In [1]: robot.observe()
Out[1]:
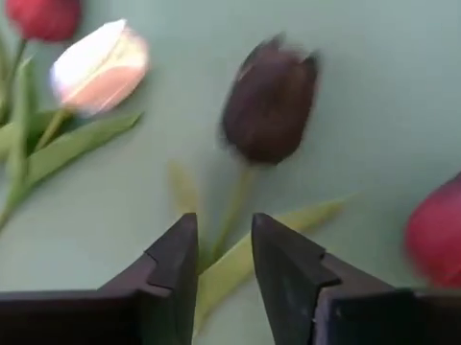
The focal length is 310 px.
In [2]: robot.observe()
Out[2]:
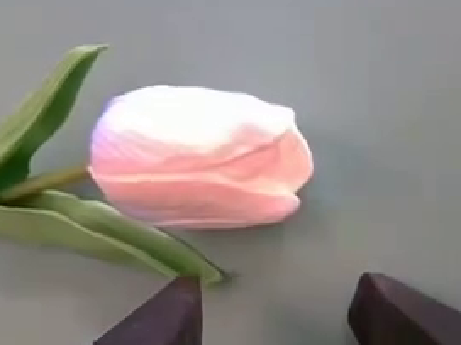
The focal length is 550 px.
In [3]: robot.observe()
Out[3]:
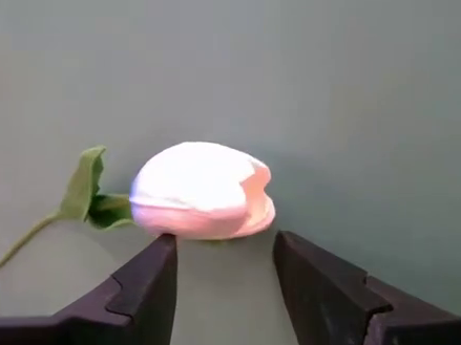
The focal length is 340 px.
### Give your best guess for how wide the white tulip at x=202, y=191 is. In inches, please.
Best guess: 1.6 inches.

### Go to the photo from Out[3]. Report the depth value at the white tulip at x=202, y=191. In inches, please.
Estimated at 3.9 inches.

